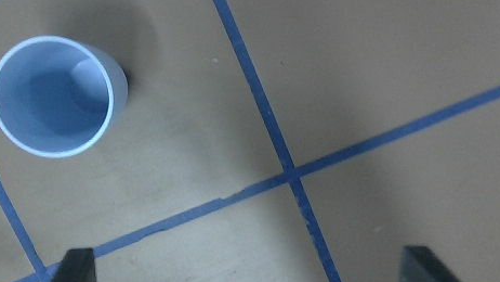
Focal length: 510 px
1. Given the gripper's current pointing direction, how far ahead of the fingertips is the cup at (x=57, y=89)? Answer in cm. Roughly is fine.
~26 cm.
2. Lining up with the cup at (x=57, y=89) — what's the left/right and up/down move for the gripper? Answer in cm. Roughly is fine.
14 cm to the left / 2 cm up.
